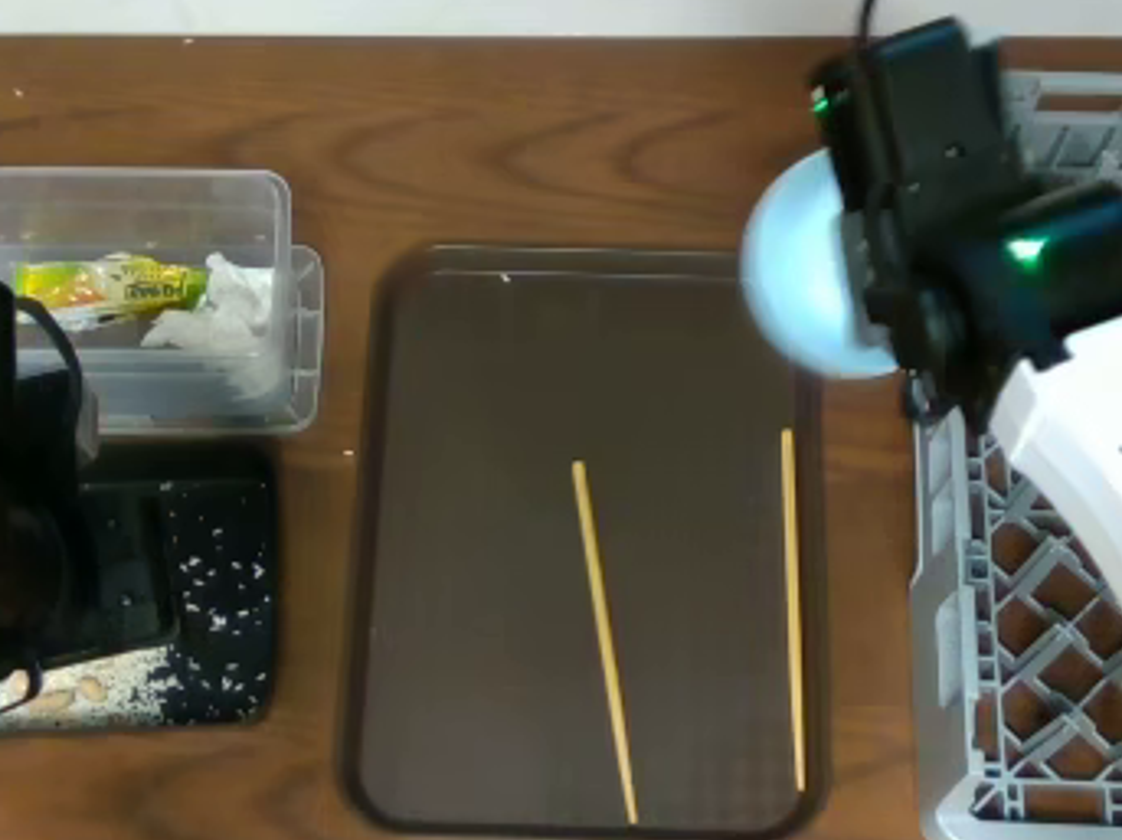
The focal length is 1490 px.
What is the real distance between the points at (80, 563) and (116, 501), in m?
0.034
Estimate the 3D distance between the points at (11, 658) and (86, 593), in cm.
4.4
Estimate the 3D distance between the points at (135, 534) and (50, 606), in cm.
5.2
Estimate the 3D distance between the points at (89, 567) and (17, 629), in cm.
4.6
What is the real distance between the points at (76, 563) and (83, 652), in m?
0.043
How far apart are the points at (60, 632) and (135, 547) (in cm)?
4.6
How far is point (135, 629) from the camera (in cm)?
61.1
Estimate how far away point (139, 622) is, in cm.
61.1
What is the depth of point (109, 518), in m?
0.618
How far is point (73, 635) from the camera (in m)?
0.613
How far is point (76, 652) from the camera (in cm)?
61.9
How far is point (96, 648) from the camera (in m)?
0.618
